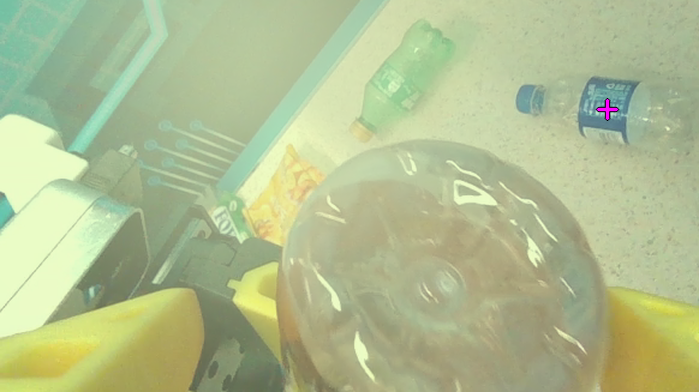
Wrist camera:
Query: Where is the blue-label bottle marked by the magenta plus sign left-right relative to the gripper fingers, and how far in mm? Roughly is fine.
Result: 183 mm to the right
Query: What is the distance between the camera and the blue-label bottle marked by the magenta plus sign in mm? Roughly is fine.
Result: approx. 394 mm
